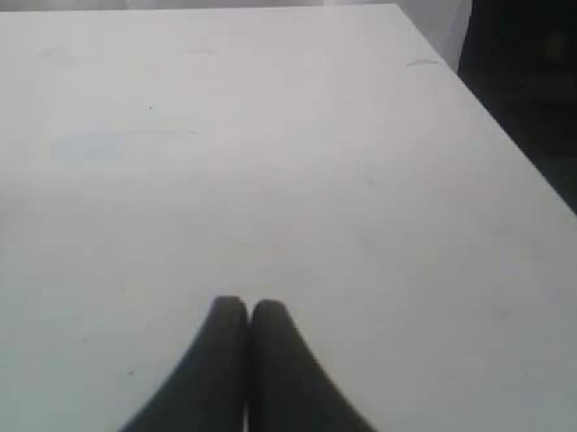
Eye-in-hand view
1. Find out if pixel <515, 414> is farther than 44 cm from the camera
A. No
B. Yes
A.
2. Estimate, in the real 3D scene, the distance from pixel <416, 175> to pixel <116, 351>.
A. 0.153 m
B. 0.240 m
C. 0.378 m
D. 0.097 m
B.
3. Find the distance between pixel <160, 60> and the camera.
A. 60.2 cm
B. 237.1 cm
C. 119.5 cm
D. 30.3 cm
A.
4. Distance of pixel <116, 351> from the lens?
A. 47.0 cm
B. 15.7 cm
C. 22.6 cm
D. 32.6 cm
D.
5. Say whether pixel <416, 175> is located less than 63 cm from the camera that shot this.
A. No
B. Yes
B.
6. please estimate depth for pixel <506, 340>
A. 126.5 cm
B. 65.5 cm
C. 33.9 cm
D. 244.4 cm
C.
